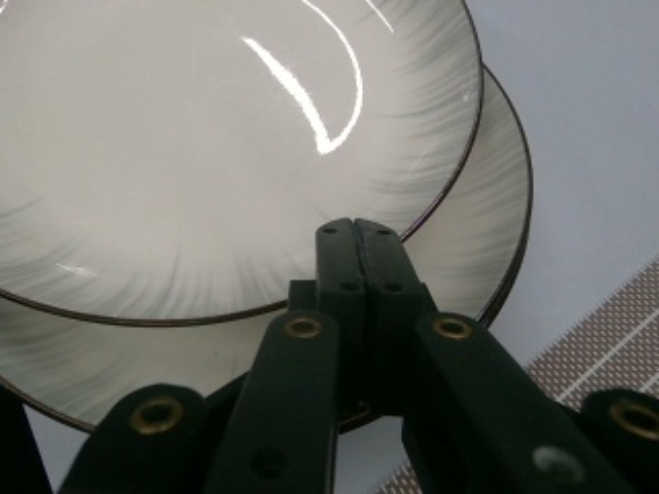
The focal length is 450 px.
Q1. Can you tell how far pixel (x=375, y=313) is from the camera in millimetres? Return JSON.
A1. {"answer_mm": 79}

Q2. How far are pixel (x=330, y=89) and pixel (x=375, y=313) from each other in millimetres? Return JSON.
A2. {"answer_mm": 135}

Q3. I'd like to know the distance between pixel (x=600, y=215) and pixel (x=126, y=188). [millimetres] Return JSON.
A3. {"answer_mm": 180}

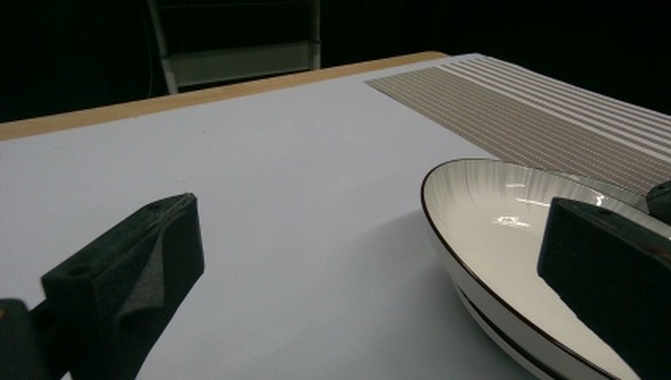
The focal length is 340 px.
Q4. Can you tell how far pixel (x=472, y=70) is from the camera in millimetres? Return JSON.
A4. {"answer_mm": 569}

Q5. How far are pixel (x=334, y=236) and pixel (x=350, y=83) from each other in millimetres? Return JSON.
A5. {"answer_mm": 317}

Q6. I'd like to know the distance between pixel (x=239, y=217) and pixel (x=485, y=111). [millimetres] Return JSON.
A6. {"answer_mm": 341}

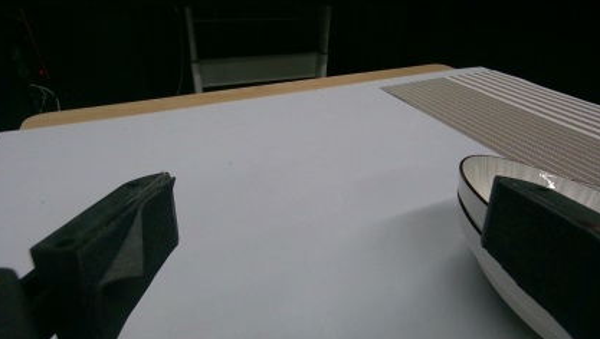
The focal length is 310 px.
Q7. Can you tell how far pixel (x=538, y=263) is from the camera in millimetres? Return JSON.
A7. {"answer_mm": 74}

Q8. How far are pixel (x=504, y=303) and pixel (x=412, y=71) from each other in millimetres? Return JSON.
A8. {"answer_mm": 547}

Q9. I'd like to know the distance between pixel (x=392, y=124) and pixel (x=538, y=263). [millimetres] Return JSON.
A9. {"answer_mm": 353}

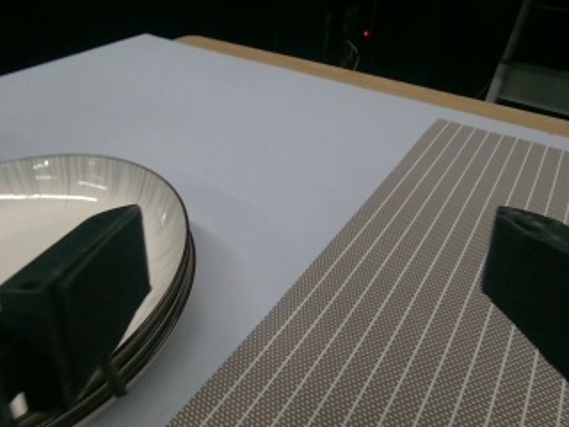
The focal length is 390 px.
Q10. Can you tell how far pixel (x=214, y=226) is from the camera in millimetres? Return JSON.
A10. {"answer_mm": 270}

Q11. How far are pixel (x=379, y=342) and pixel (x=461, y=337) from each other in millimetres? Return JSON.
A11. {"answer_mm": 43}

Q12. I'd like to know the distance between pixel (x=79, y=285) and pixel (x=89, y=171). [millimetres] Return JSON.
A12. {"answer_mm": 211}

